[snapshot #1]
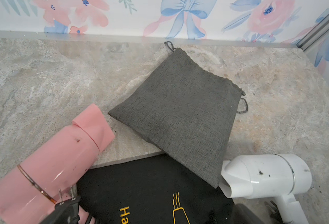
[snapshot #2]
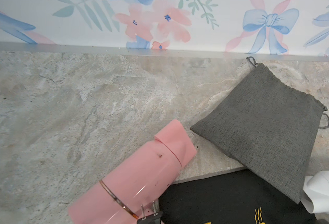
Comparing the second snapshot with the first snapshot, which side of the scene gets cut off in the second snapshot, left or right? right
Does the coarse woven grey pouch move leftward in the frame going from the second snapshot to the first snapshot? yes
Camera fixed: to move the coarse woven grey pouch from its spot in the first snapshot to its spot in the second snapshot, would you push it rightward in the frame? yes
